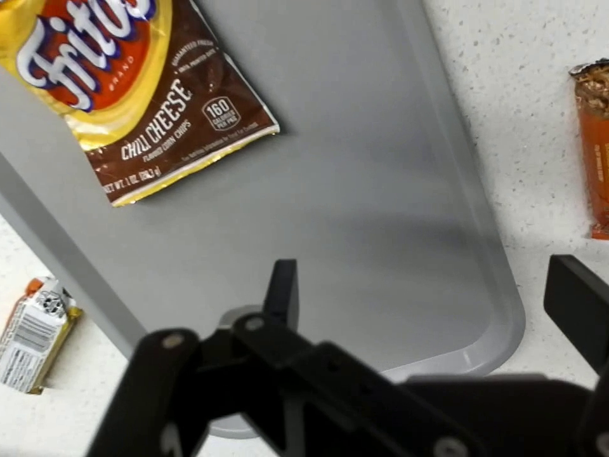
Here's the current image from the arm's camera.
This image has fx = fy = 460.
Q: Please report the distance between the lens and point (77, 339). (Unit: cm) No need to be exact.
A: Depth: 41 centimeters.
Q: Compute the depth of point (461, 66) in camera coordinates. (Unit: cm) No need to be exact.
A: 27 centimeters or so.
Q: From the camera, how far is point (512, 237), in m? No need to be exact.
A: 0.32 meters, roughly.
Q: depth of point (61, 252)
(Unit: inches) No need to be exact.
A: It's roughly 14 inches from the lens.
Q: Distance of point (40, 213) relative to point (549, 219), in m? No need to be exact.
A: Looks like 0.36 meters.
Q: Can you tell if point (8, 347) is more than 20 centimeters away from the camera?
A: Yes
